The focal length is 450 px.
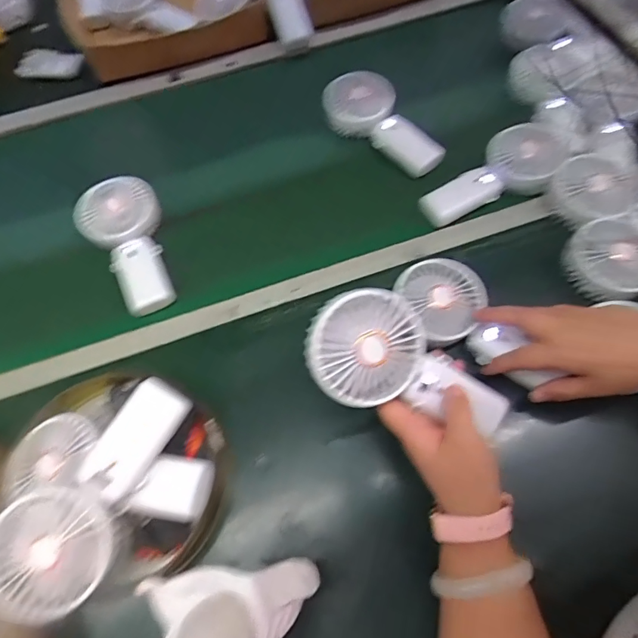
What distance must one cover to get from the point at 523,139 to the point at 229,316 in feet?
1.343

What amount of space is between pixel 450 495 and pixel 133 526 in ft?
0.914

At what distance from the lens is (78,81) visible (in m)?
0.733

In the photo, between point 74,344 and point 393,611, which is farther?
point 74,344

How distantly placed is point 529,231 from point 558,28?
327 millimetres

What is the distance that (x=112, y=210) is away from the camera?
549mm

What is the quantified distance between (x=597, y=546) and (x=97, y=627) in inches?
19.80

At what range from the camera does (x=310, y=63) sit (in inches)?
27.06

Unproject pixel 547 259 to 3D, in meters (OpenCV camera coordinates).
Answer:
(0.255, -0.067, 0.503)

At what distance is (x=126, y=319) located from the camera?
1.744 ft

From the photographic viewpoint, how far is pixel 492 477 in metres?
0.342

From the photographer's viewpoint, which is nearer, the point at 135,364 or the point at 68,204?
the point at 135,364

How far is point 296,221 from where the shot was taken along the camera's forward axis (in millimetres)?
644

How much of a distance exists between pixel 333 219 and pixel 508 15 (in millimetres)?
366

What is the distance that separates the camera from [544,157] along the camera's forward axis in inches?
21.14

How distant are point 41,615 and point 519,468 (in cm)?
48.2

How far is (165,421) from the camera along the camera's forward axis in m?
0.374

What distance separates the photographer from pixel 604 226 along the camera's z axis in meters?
0.474

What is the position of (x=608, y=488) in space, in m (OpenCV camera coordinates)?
(0.317, 0.186, 0.494)

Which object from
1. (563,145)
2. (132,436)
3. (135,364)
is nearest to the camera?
(132,436)

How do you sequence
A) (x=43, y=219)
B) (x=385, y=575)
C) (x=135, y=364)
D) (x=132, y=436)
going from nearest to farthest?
(x=132, y=436)
(x=385, y=575)
(x=135, y=364)
(x=43, y=219)

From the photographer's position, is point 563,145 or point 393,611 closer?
point 393,611

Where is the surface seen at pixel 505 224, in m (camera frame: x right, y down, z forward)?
(0.225, -0.114, 0.543)
